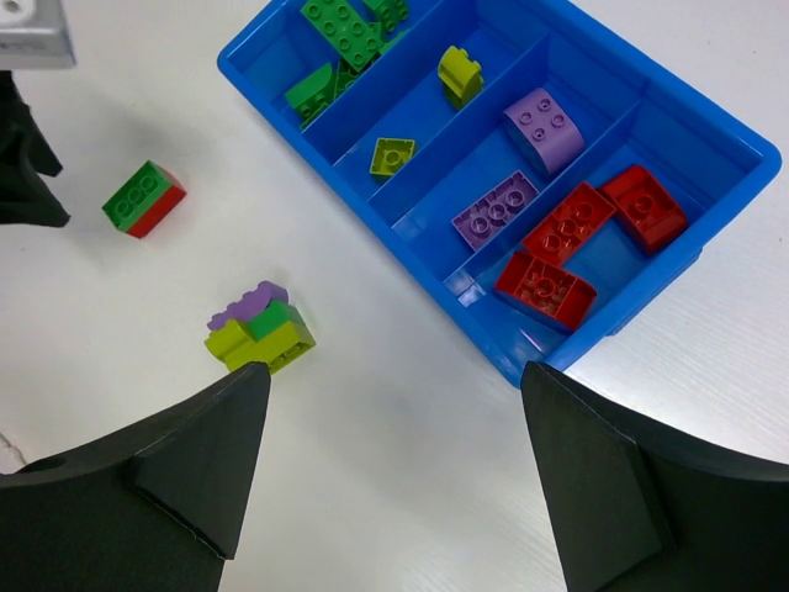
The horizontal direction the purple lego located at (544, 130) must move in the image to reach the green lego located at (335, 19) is left.
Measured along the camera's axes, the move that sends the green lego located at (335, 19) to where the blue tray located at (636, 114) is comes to 21.2 centimetres to the right, 9.8 centimetres down and 5.8 centimetres back.
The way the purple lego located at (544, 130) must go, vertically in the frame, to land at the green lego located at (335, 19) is up.
